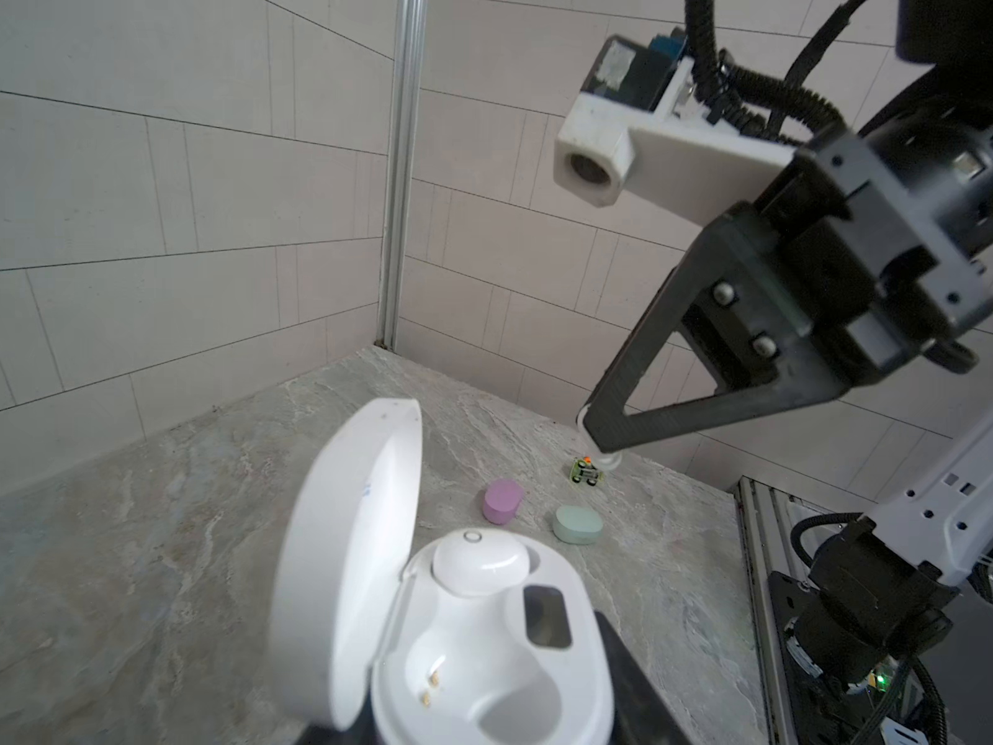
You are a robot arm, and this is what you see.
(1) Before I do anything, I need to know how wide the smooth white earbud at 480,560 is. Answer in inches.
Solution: About 0.8 in.
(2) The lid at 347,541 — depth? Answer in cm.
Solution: About 6.5 cm.
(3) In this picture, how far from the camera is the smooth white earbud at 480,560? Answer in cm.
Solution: About 8.4 cm.
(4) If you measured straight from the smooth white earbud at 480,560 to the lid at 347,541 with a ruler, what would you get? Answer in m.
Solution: About 0.029 m.
